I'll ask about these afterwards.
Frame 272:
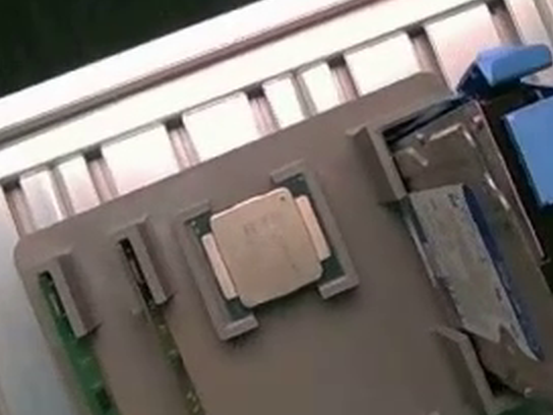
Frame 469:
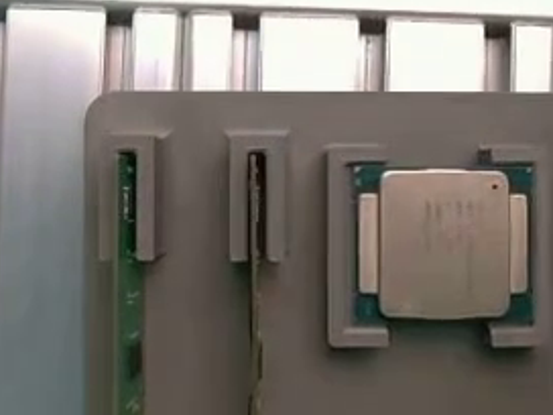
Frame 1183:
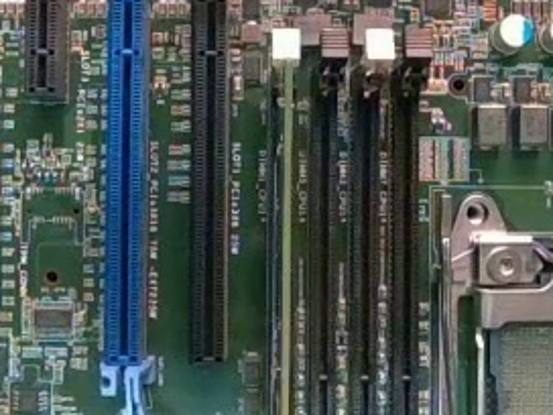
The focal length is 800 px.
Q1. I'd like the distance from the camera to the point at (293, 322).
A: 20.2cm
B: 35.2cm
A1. A

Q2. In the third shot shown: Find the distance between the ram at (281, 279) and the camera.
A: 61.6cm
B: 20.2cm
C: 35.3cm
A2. B

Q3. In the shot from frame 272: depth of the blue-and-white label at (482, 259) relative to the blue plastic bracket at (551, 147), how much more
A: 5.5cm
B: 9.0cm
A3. A

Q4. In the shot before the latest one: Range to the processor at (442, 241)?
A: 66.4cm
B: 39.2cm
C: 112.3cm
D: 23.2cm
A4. D

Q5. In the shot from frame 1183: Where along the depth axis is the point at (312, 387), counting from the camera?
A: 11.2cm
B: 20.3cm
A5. B

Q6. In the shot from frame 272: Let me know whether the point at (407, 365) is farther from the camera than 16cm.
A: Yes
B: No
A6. A

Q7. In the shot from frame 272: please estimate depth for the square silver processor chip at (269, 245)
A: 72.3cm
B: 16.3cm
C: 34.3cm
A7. C

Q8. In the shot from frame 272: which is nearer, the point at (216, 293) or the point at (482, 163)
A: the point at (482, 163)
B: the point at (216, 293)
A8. A

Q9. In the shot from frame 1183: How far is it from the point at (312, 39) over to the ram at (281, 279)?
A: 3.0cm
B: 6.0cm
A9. B

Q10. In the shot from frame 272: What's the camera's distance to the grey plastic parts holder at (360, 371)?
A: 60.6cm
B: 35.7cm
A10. B

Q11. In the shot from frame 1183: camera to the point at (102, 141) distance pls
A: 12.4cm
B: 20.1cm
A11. B

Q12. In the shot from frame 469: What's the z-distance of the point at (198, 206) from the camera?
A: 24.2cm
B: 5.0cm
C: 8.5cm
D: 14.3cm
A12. A

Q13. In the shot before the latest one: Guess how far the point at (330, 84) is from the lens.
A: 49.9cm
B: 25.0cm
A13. B

